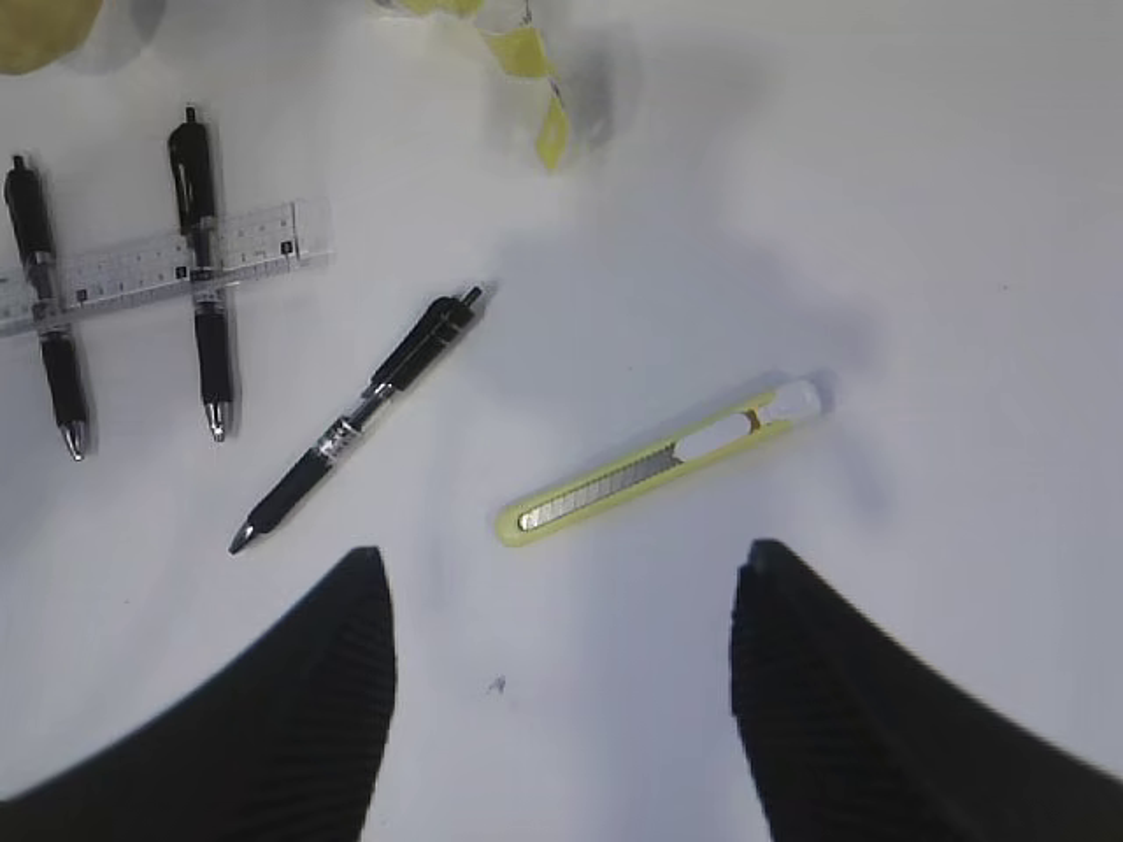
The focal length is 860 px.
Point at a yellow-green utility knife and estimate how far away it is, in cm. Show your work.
Location: (769, 413)
Edge pixels: (499, 535), (816, 393)
Size in the image = √((816 - 499)² + (535 - 393)²) = 347 px
Real size ≈ 12.6 cm
Depth = focal length × real size / size in the image = 860 × 12.6 / 347 = 31.2 cm
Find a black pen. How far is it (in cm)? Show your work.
Location: (188, 148)
Edge pixels: (186, 122), (224, 439)
Size in the image = √((224 - 186)² + (439 - 122)²) = 319 px
Real size ≈ 13.9 cm
Depth = focal length × real size / size in the image = 860 × 13.9 / 319 = 37.5 cm
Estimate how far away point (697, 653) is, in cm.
30.7
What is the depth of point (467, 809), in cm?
32.3
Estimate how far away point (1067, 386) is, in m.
0.285
